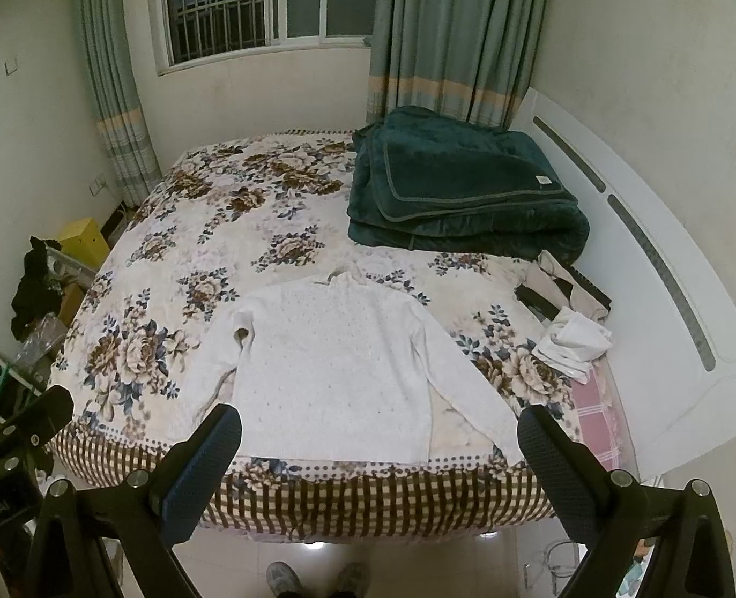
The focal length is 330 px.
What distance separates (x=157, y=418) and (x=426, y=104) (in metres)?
1.812

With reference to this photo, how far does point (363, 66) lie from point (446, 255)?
1.223 meters

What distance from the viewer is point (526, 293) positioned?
3.032ft

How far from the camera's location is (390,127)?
1.094 metres

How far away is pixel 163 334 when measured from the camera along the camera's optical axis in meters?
0.812

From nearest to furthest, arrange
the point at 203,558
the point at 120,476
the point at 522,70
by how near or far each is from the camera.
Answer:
the point at 120,476
the point at 203,558
the point at 522,70

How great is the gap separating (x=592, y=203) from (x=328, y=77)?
1455 mm

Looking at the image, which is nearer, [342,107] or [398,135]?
[398,135]

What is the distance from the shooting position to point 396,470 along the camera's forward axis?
0.626 metres

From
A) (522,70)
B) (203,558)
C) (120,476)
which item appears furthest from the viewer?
(522,70)

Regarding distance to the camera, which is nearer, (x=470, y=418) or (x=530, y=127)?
(x=470, y=418)

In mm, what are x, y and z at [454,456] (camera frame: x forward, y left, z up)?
(649, -189, -346)

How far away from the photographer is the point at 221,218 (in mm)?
1135

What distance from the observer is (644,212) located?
69.6 centimetres

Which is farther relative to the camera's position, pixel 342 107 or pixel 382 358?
pixel 342 107

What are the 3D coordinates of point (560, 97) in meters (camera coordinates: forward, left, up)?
(1.073, -0.841, 0.907)

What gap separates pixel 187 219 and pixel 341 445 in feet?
3.357

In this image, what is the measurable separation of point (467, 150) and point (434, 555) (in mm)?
1365

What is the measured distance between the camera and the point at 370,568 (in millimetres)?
804

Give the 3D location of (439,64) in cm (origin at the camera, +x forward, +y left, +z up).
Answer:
(133.9, -35.5, 120.7)

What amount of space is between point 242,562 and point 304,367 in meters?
0.765

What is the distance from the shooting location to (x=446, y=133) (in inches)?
48.12

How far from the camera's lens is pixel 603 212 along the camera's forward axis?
878 millimetres
